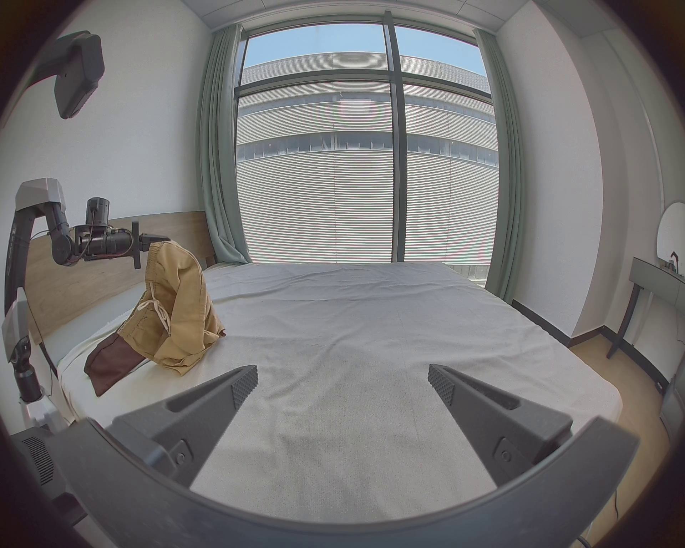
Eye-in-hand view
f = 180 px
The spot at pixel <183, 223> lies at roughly 1081 mm from the camera.
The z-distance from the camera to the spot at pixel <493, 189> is 1270 mm.
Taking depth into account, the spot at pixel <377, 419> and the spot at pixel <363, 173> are 1536 mm apart.
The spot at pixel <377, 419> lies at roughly 295 mm from the camera.
